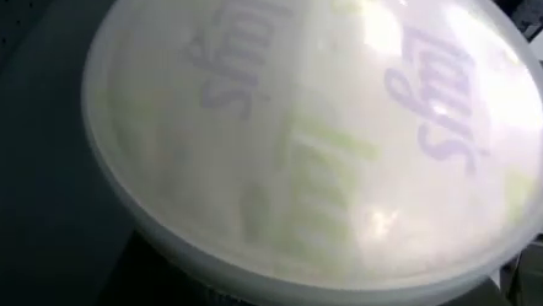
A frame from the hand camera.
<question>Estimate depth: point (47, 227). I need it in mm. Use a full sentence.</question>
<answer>The distance between the lens and point (47, 227) is 264 millimeters.</answer>
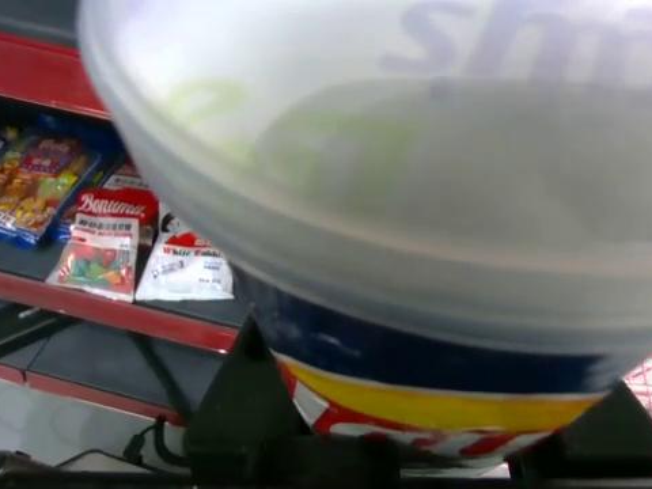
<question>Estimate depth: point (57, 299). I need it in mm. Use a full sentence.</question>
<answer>The distance between the lens and point (57, 299) is 684 millimeters.</answer>
